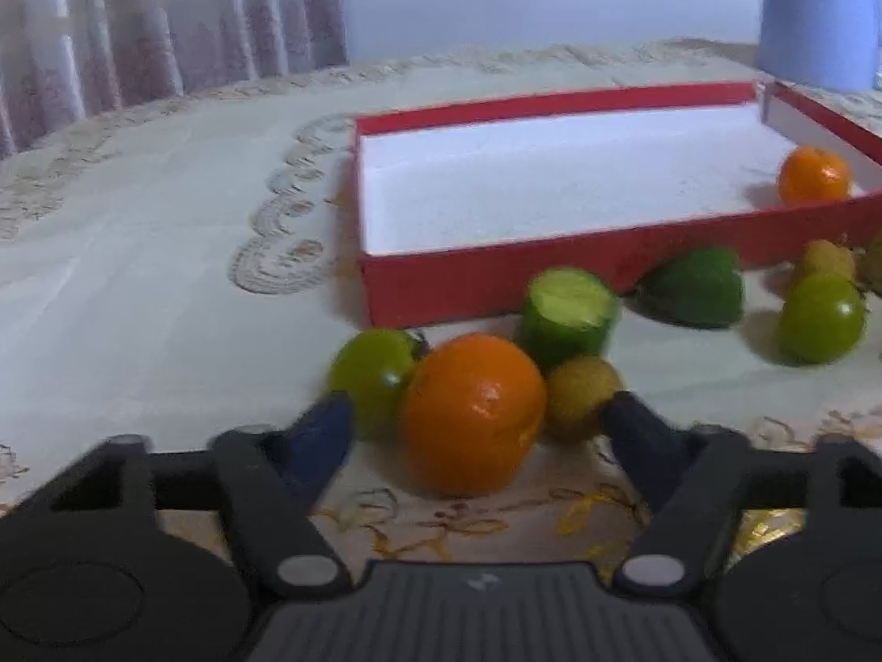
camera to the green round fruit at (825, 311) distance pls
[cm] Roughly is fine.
Around 19 centimeters.
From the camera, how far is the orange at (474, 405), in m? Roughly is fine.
Around 0.14 meters.
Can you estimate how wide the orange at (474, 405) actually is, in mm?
Around 35 millimeters.
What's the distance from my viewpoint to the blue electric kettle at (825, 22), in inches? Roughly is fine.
Around 20 inches.
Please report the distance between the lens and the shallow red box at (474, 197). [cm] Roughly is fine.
Around 33 centimeters.
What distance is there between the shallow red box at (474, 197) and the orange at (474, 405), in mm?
Around 202 millimeters.
